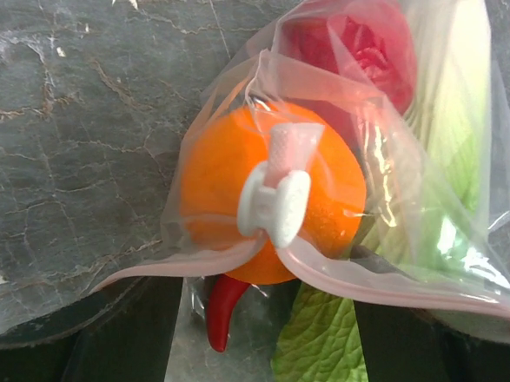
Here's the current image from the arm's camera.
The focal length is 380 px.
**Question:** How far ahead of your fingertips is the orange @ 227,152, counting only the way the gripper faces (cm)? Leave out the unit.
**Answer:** 1.4

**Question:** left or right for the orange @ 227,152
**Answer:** left

